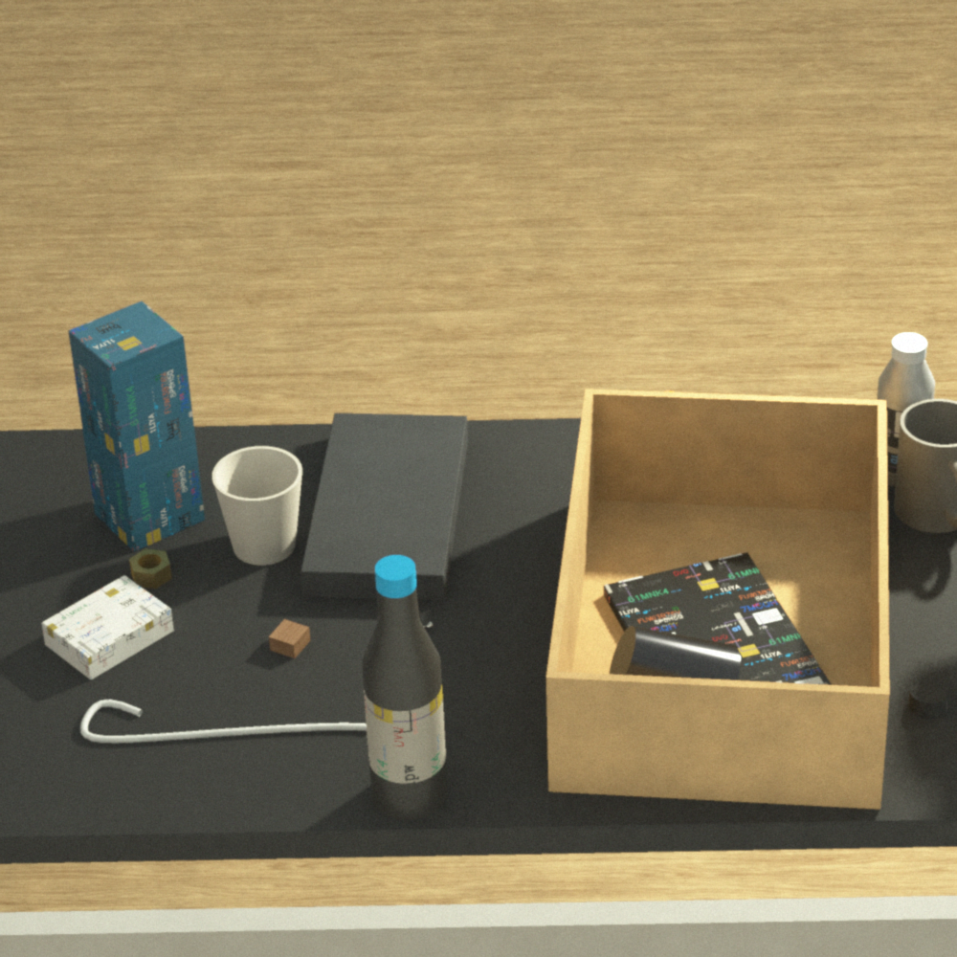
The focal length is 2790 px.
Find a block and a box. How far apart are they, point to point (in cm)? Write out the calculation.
Block: at (289, 638), depth ≈ 233.9 cm
Box: at (107, 627), depth ≈ 234.1 cm
Difference across the image ≈ 15.3 cm
Depth difference = 234.1 - 233.9 = 0.2 cm
Straight-line distance = √(difference across the image² + depth difference²) = √(15.3² + 0.2²) = 15.3 cm
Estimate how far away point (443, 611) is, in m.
2.384
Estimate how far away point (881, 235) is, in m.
4.088
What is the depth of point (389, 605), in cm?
207.1
